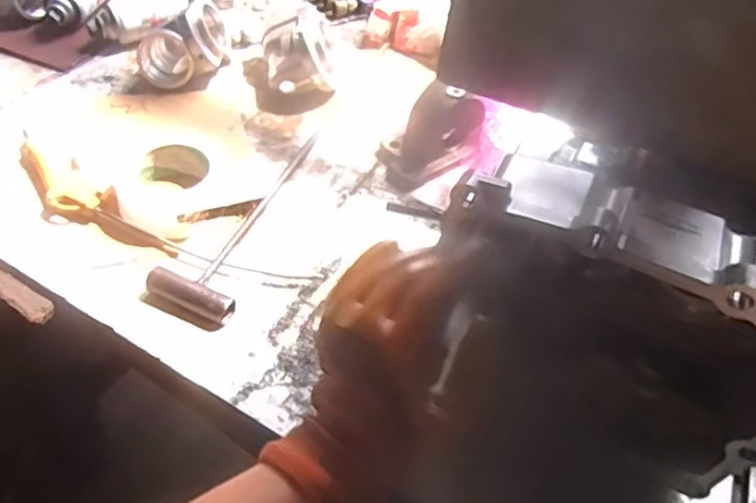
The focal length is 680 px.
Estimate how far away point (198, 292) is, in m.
0.699
